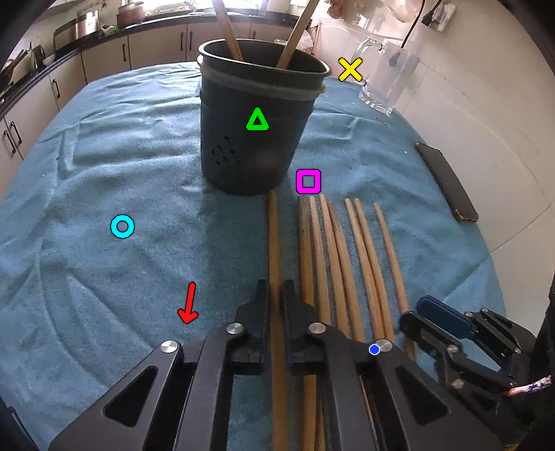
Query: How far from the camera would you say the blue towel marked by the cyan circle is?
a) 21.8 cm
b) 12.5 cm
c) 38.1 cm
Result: b
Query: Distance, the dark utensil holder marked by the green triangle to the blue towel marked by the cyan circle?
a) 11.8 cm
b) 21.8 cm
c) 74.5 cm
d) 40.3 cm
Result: a
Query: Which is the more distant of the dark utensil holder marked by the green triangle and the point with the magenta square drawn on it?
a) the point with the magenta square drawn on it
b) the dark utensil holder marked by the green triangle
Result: a
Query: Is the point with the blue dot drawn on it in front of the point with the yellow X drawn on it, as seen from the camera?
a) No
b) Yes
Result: b
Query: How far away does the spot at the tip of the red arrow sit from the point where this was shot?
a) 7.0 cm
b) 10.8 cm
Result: b
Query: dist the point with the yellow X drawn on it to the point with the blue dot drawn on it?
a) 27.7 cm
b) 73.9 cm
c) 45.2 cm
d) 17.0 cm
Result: c
